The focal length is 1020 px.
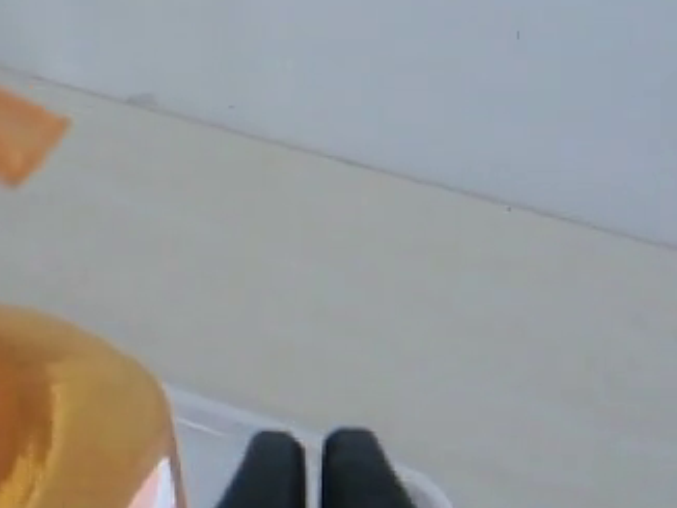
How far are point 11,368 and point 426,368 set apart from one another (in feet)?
0.965

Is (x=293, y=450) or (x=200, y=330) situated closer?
(x=293, y=450)

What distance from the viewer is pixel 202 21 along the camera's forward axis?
1.741 feet

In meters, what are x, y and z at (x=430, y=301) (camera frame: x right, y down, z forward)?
(0.044, 0.023, 0.484)

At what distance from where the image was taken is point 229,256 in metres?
0.506

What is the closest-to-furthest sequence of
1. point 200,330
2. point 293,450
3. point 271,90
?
point 293,450
point 200,330
point 271,90

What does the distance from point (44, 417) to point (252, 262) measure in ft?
1.080

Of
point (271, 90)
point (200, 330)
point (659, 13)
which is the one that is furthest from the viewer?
point (271, 90)

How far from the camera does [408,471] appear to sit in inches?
16.03

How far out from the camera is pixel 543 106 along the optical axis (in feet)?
1.589

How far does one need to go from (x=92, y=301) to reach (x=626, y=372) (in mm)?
247

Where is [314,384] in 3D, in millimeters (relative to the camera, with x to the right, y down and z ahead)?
(-10, 57, 449)

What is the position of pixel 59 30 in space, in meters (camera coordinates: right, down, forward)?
(-0.159, -0.128, 0.579)

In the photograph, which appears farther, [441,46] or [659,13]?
[441,46]

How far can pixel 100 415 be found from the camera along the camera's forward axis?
0.181 m

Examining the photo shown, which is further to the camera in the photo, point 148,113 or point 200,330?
point 148,113

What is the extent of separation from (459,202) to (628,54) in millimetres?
125

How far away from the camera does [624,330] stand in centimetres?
47.3

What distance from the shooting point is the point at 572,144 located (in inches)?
19.39

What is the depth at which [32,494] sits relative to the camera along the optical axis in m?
0.167

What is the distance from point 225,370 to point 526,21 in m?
0.205

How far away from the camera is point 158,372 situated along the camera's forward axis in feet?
1.486

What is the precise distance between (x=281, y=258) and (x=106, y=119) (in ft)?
0.509
